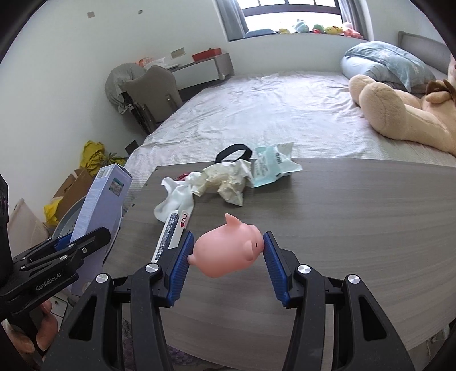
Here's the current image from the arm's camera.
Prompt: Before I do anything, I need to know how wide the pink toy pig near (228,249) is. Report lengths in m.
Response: 0.045 m

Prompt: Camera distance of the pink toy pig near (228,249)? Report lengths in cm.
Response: 10.1 cm

